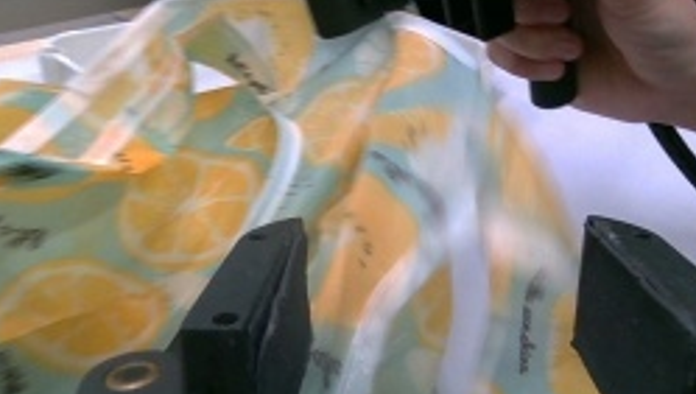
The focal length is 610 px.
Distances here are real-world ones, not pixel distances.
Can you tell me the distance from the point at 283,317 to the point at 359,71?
0.158 meters

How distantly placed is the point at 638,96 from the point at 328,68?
165 mm

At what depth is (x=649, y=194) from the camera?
43.6cm

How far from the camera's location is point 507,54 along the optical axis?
0.294 meters

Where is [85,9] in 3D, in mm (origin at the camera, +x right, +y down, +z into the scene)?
(-706, -503, 1705)

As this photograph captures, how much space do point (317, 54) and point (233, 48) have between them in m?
0.032

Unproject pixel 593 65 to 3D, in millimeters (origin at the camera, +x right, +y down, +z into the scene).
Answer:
(122, -65, 297)

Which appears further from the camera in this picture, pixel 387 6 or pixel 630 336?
pixel 387 6

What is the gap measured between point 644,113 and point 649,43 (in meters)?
0.050

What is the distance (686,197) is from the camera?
1.445ft

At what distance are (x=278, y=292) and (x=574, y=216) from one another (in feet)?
1.145

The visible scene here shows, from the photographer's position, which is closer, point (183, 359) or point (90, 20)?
point (183, 359)

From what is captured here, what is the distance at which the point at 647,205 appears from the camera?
42.2 centimetres

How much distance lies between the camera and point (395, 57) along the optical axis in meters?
0.227

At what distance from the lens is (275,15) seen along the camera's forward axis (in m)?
0.235

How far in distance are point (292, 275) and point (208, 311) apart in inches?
0.70

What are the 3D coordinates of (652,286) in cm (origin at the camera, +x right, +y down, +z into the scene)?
(4.1, 1.2, 7.8)

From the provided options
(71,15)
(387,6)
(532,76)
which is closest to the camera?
(387,6)

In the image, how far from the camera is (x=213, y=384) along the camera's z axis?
0.072 meters

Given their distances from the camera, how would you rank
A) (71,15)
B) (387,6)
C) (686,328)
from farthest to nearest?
(71,15), (387,6), (686,328)

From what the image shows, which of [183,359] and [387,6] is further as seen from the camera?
[387,6]

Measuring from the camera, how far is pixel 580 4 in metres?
0.283

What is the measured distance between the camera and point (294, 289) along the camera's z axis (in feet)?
0.303
